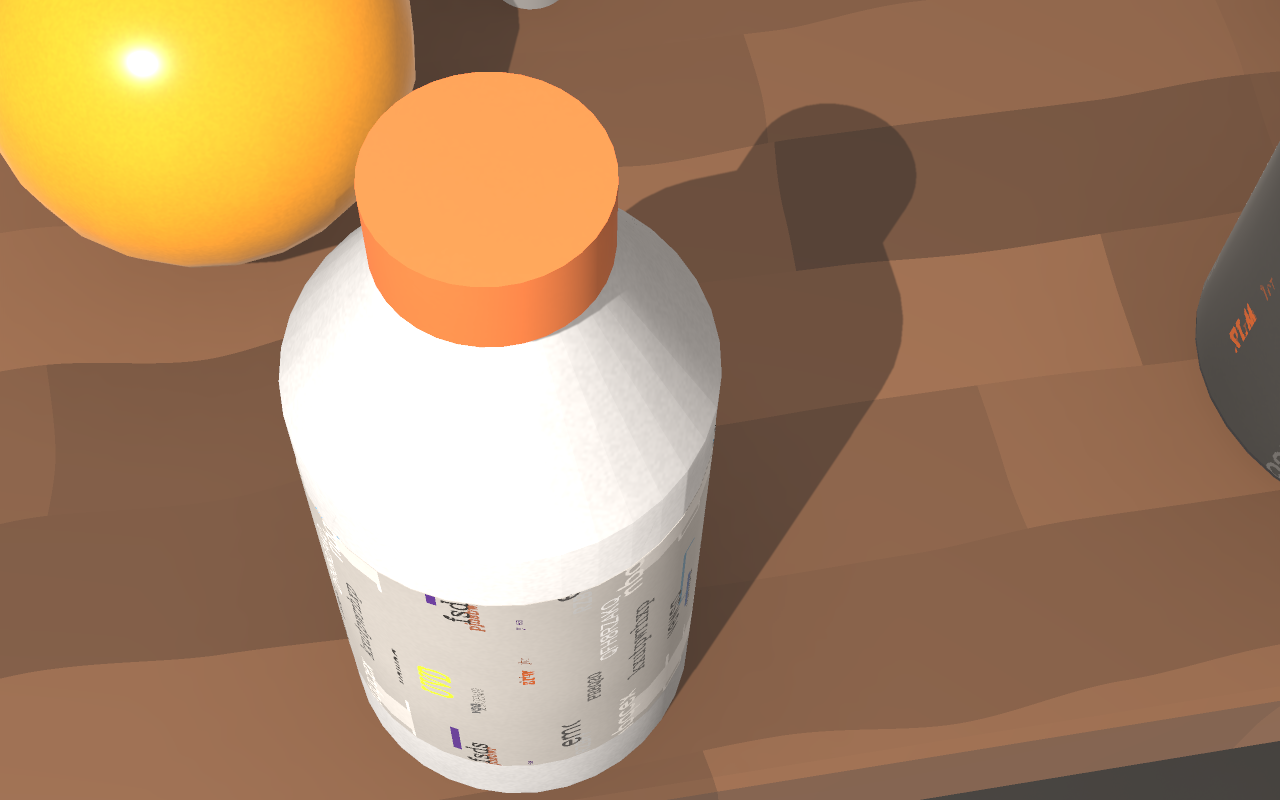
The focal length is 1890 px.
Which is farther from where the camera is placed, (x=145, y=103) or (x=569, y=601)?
(x=145, y=103)

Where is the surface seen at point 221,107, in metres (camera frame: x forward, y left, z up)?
(0.316, 0.070, 0.049)

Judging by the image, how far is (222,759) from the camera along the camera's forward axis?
323 millimetres

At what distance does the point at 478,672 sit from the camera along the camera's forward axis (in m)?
0.27

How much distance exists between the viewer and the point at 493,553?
23.7 cm

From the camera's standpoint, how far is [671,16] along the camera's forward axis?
405 mm

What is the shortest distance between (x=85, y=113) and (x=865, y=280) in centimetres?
15.1

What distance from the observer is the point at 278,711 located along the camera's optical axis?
1.074ft

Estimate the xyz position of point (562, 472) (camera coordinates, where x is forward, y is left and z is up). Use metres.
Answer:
(0.233, 0.010, -0.009)

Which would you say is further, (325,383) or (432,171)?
(325,383)

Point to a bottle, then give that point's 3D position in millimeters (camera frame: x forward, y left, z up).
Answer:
(505, 436), at (228, 16, -4)

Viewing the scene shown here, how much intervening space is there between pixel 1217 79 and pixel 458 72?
160 millimetres

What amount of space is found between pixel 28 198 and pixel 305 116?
8.5 centimetres

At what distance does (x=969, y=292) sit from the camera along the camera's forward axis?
0.37 m

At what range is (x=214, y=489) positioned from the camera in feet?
1.14

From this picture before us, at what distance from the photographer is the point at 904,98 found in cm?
39.5

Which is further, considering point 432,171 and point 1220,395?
point 1220,395

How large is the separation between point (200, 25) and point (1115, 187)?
186 mm
